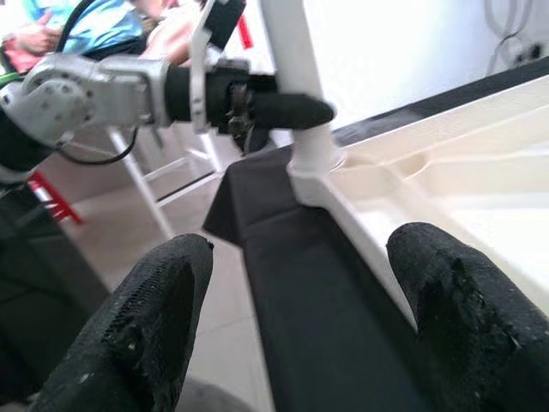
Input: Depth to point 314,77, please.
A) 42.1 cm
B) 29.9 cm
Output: B
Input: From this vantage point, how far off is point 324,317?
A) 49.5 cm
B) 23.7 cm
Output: B
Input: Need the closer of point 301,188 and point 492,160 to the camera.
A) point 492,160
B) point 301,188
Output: A
